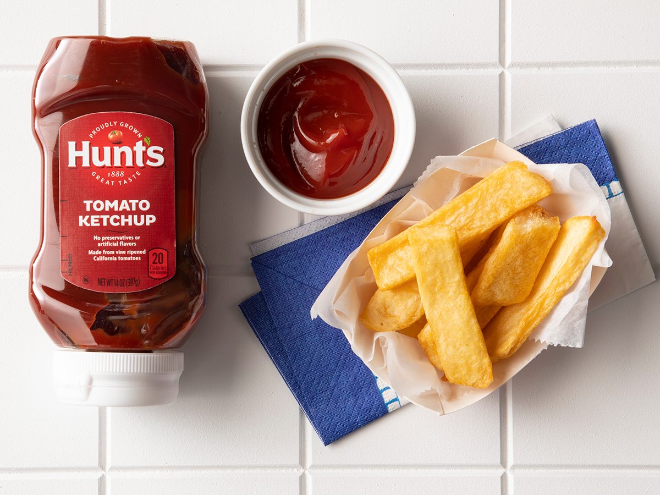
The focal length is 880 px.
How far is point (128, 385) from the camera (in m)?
0.43
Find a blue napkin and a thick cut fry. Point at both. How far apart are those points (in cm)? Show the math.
Blue napkin: pixel (324, 345), depth ≈ 47.4 cm
Thick cut fry: pixel (463, 218), depth ≈ 41.6 cm
Difference across the image ≈ 9.4 cm
Depth difference = 47.4 - 41.6 = 5.8 cm
Distance = sqrt(difference across the image^2 + depth difference^2) = sqrt(9.4^2 + 5.8^2) = 11.0 cm
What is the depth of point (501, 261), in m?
0.41
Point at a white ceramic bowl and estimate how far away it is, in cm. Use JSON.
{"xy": [385, 84], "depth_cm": 43.9}
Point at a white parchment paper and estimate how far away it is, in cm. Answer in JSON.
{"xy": [413, 208], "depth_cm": 44.4}
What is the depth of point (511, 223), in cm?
41.3
